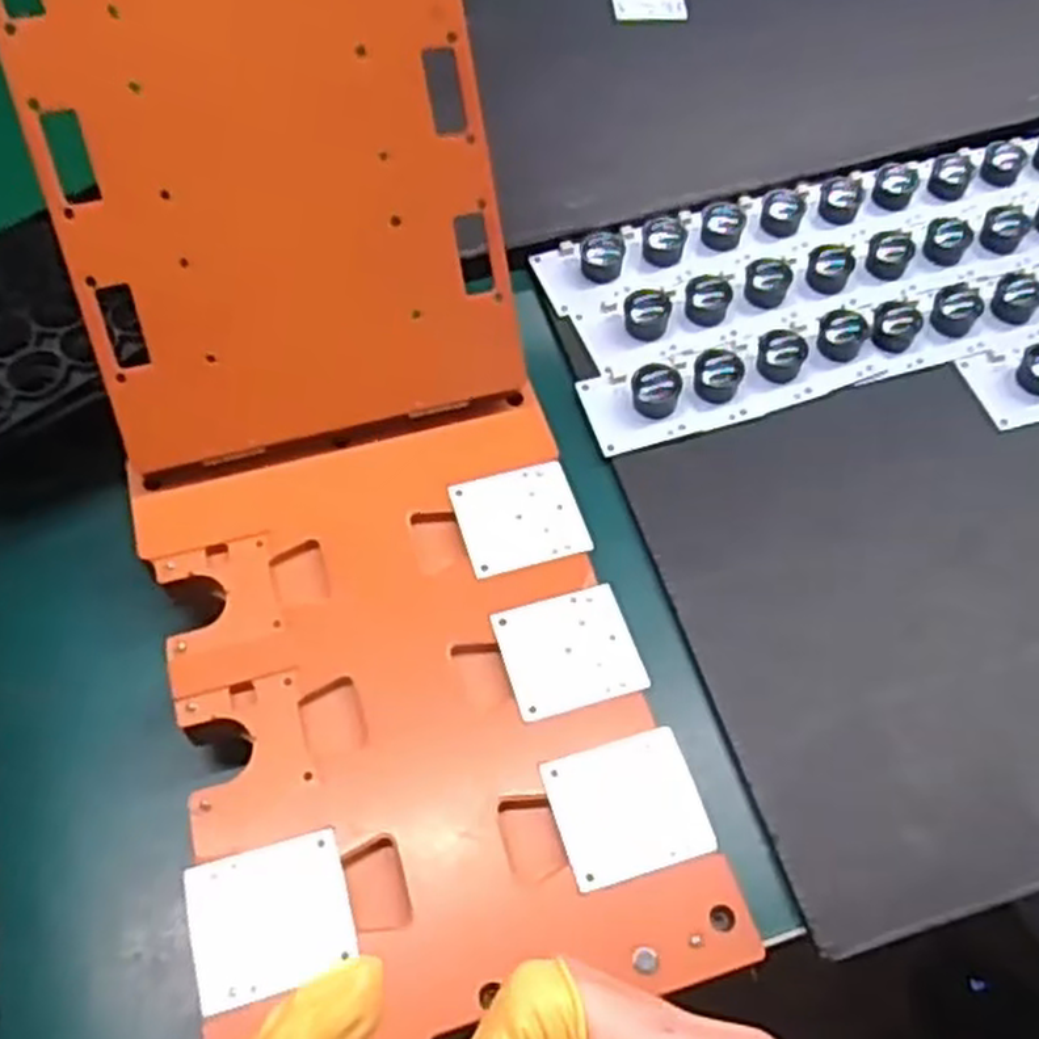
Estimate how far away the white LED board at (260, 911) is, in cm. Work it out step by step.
Edges: (190, 946), (350, 900)
True size ≈ 5.2 cm
Size in pixels = sqrt((350 - 190)^2 + (946 - 900)^2) = 166 px
Focal length ≈ 1000 px
Depth = focal length * true size / size in pixels = 1000 * 5.2 / 166 = 31.3 cm
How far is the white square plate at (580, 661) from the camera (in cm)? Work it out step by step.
Edges: (505, 671), (631, 634)
True size ≈ 4.8 cm
Size in pixels = sqrt((631 - 505)^2 + (671 - 634)^2) = 131 px
Depth = focal length * true size / size in pixels = 1000 * 4.8 / 131 = 36.6 cm
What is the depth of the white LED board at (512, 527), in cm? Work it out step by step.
Edges: (461, 537), (578, 506)
True size ≈ 4.8 cm
Size in pixels = sqrt((578 - 461)^2 + (537 - 506)^2) = 121 px
Depth = focal length * true size / size in pixels = 1000 * 4.8 / 121 = 39.7 cm
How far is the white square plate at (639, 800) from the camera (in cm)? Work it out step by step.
Edges: (558, 832), (696, 786)
True size ≈ 4.8 cm
Size in pixels = sqrt((696 - 558)^2 + (832 - 786)^2) = 145 px
Depth = focal length * true size / size in pixels = 1000 * 4.8 / 145 = 33.1 cm
